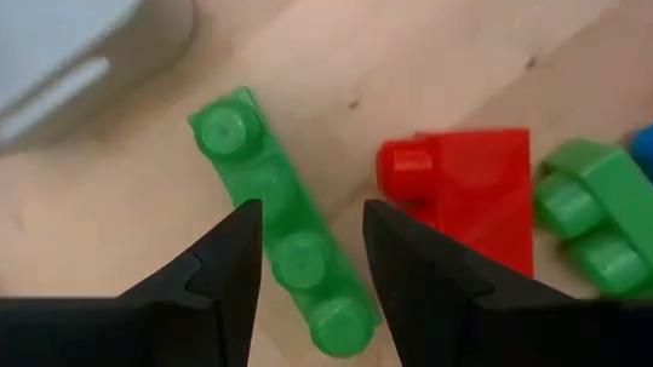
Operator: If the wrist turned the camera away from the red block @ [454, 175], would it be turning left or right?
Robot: Left
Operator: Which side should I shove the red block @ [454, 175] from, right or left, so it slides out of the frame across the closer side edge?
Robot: Left
